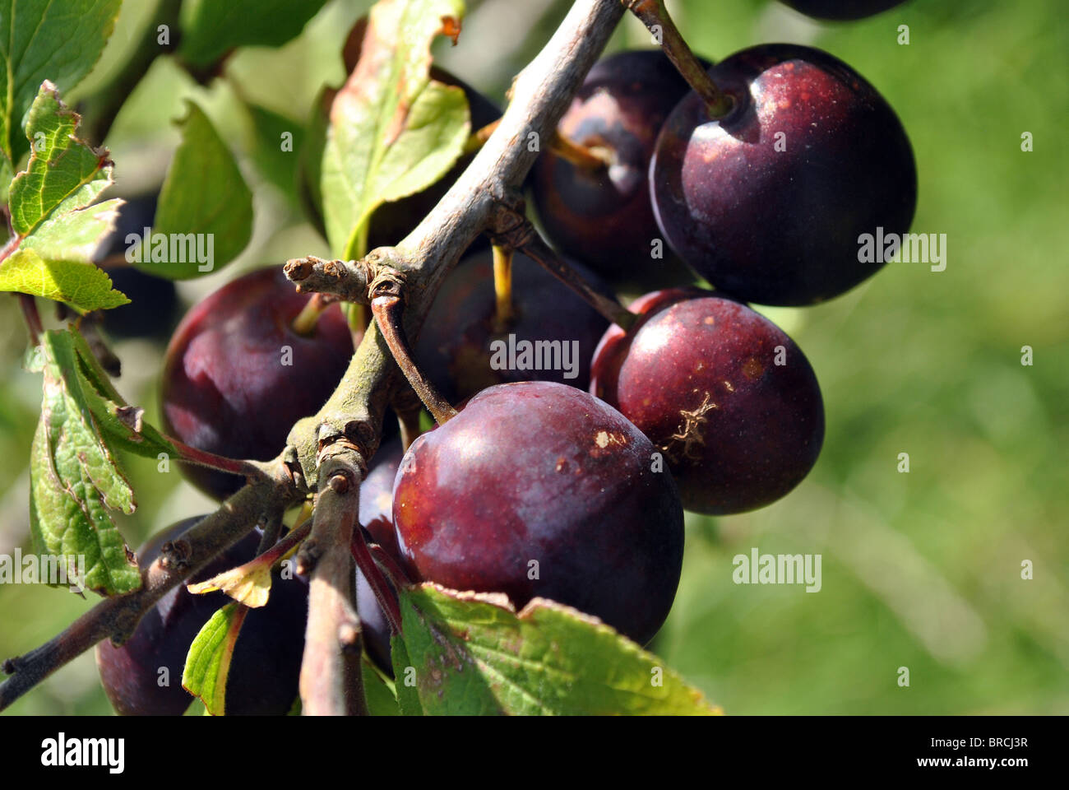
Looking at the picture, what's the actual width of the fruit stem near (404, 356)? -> 2 millimeters
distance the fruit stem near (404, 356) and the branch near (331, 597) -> 30 millimeters
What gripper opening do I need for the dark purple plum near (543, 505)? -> 31 millimeters
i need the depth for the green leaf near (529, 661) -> 137 millimeters
